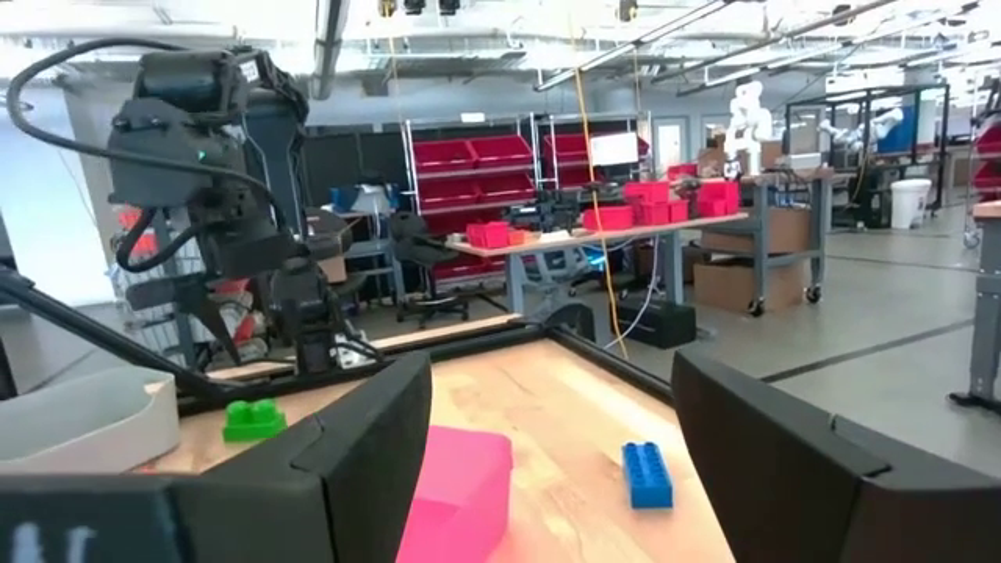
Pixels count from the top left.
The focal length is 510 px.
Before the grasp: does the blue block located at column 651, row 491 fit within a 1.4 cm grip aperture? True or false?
False

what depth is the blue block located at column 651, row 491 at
Close to 39.1 cm.

